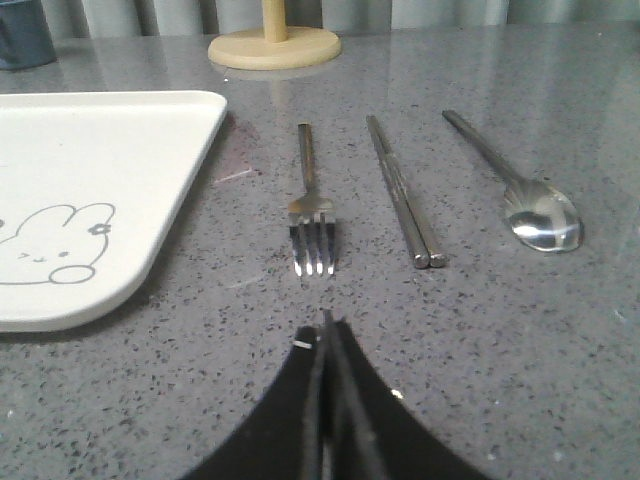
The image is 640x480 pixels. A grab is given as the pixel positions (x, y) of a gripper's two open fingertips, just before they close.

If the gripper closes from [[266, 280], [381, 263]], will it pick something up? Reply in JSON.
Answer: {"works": false, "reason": "misses"}

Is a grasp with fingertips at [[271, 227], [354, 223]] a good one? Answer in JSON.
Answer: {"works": true}

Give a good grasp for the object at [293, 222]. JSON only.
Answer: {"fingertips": [[269, 227], [356, 223]]}

